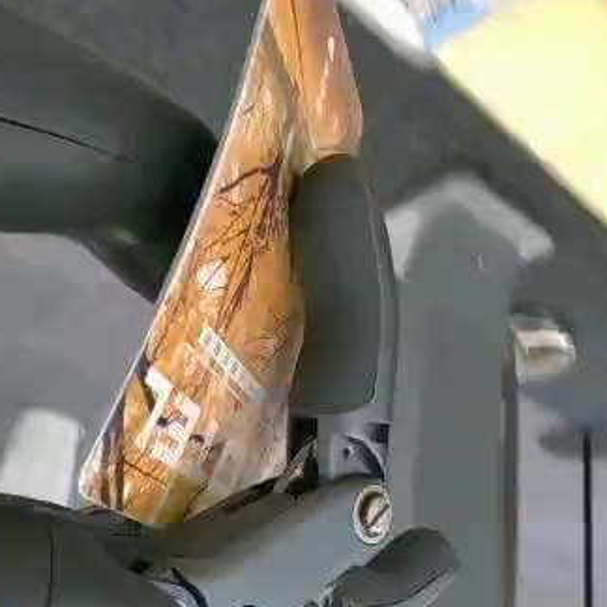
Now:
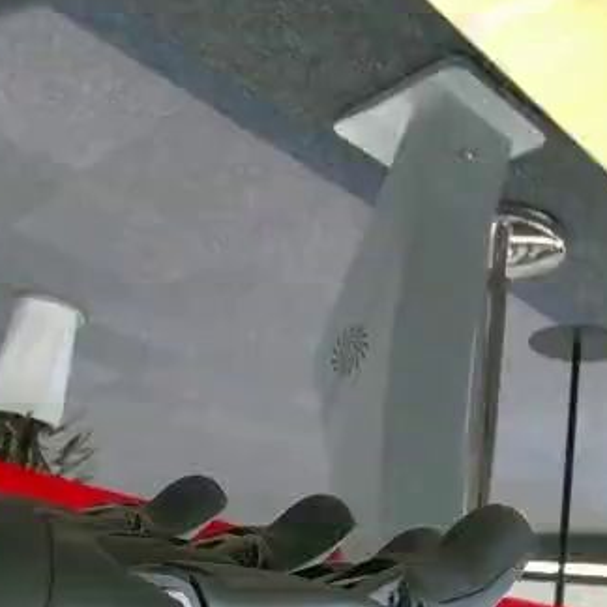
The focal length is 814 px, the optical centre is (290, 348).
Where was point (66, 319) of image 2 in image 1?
[67, 430]
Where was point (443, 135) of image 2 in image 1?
[451, 244]
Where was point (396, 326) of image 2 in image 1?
[419, 437]
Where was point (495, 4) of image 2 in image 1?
[598, 151]
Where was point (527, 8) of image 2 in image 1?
out of view
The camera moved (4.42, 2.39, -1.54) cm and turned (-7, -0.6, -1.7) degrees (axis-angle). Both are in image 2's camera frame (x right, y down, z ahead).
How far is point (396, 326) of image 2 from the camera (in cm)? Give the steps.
In image 1: (419, 437)
Lens distortion: small
Corrected for the turn = (419, 437) rotated by (7, 0.6, 1.7) degrees = (426, 341)
Shift in x = 426 - 396 = 30 px
Pixels from centre = 426 - 290 = 136 px
Depth = (focal length * move right - pixels from centre * move ahead) / shift = (814 * 4.42 - 136 * (-1.54)) / 30 = (3597.88 - (-209.44)) / 30 = 3807.32 / 30 = 126.9 cm
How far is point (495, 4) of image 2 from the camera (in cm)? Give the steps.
In image 1: (598, 151)
Lens distortion: small
Corrected for the turn = (598, 151) rotated by (7, 0.6, 1.7) degrees = (627, 51)
Shift in x = 627 - 495 = 132 px
Pixels from centre = 627 - 290 = 337 px
Depth = (focal length * move right - pixels from centre * move ahead) / shift = (814 * 4.42 - 337 * (-1.54)) / 132 = (3597.88 - (-518.98)) / 132 = 4116.86 / 132 = 31.2 cm
